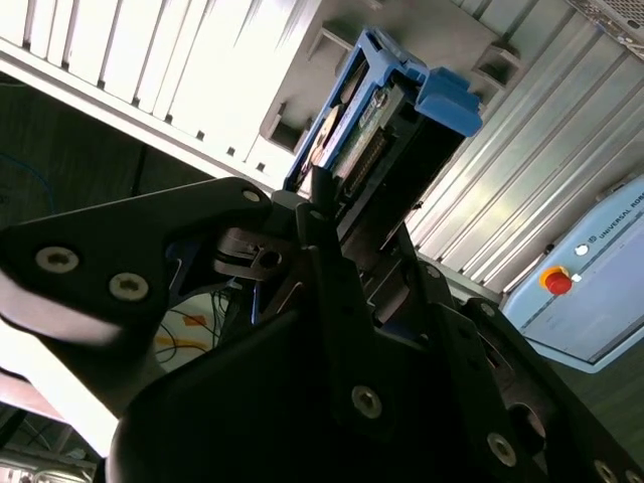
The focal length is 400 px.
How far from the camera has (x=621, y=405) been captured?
202.8 cm

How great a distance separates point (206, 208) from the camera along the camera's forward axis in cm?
9.9

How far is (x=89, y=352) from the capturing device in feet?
0.229

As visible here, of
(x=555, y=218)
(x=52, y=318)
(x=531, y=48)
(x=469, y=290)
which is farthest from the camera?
(x=469, y=290)

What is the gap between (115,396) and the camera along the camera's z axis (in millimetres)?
66

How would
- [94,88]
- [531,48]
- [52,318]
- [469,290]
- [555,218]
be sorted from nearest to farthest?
[52,318], [531,48], [94,88], [555,218], [469,290]

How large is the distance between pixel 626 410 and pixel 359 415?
2.676m

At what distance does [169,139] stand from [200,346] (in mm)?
1332

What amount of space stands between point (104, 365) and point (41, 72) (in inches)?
20.00

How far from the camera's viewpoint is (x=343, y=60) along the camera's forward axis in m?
0.407

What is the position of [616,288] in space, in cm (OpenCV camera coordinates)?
(40.3, 6.7, 53.8)

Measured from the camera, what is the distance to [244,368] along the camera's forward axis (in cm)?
6.9

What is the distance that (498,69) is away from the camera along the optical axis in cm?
39.9

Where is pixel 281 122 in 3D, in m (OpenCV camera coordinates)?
(-0.045, -0.133, 0.453)

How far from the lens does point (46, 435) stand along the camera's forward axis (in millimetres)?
2088

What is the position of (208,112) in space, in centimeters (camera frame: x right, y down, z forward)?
(-12.9, -14.6, 45.7)

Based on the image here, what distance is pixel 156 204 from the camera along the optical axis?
92 millimetres

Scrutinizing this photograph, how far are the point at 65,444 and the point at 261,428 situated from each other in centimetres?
266.6

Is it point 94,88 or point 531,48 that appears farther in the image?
point 94,88

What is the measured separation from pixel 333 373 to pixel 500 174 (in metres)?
0.482

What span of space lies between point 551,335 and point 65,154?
4.922 feet

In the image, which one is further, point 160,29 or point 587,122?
point 587,122
